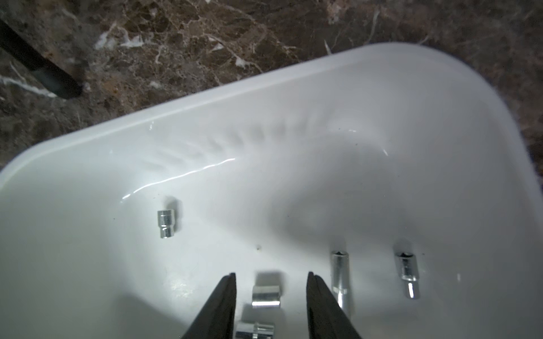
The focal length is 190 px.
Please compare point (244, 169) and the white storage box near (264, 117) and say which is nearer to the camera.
white storage box near (264, 117)
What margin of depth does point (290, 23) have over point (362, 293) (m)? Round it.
0.02
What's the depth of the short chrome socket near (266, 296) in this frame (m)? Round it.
0.14
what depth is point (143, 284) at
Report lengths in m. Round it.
0.14
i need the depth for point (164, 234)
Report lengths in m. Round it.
0.14
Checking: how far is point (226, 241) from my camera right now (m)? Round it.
0.14
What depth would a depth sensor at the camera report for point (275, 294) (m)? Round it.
0.14
